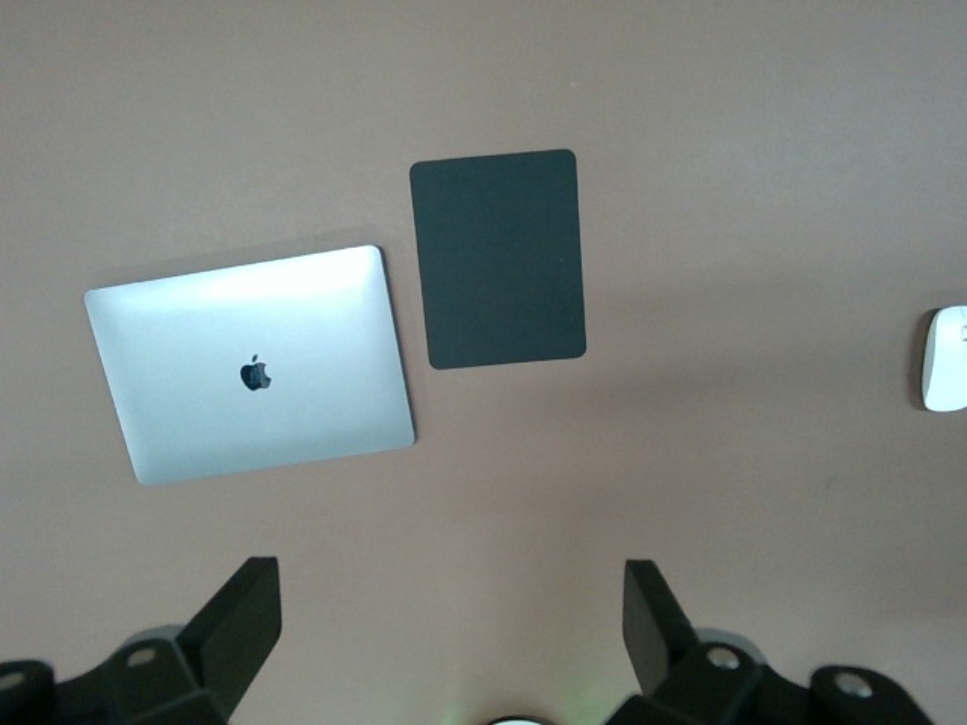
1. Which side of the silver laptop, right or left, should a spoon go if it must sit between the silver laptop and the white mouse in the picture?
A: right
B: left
A: right
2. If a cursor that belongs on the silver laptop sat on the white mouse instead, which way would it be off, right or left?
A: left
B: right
B: right
